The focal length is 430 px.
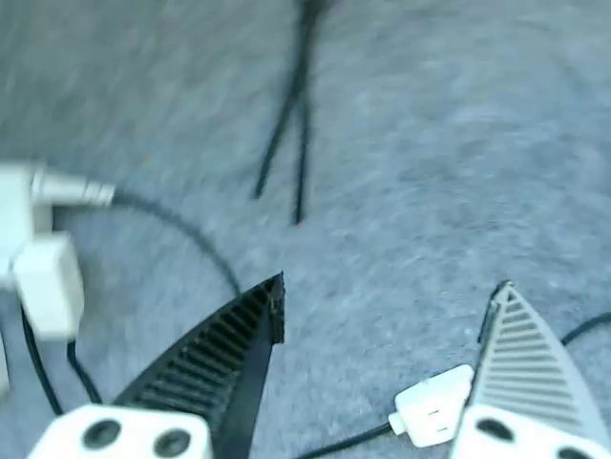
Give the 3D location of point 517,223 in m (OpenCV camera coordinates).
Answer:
(0.114, -0.004, 0.232)

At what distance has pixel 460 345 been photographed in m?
0.248

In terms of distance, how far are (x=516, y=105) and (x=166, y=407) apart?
21.6 cm

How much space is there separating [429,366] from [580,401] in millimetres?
179

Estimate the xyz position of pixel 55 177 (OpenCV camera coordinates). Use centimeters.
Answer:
(-13.0, -2.7, 22.5)

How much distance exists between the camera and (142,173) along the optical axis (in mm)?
239

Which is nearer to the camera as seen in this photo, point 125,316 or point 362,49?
point 362,49

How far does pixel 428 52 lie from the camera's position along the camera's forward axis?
0.218m

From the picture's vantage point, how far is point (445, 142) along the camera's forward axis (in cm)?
22.6

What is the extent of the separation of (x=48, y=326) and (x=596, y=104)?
0.299 m

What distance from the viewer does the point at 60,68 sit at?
0.231m

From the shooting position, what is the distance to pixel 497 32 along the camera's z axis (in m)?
0.214

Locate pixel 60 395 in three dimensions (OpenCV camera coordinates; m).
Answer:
(-0.153, 0.104, 0.271)

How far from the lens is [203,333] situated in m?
0.102

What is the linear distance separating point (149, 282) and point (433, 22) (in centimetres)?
20.7

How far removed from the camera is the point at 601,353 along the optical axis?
244mm

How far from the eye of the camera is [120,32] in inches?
8.88

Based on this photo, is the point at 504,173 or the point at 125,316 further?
the point at 125,316

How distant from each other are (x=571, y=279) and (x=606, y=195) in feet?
0.157

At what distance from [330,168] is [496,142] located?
0.285 feet

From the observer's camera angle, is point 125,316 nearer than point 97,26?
No
